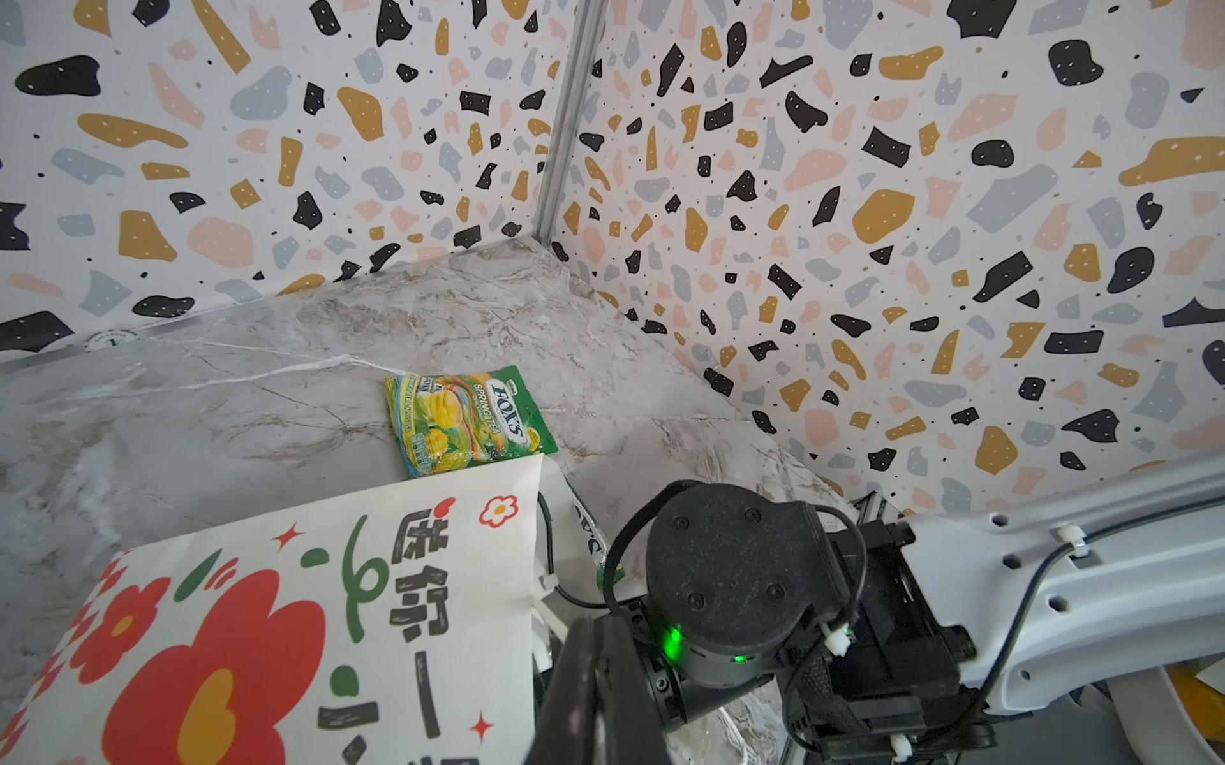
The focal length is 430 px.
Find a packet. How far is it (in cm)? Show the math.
Position in the image: (461, 418)
Edges: (394, 429), (535, 403)
Span in pixels = √((535 - 394)² + (429 - 403)²) = 143 px
True span ≈ 16.4 cm
Distance from the camera = focal length · true span / span in pixels = 430 · 16.4 / 143 = 49.3 cm
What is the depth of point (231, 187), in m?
0.449
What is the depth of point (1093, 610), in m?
0.165
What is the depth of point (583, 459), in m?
0.523
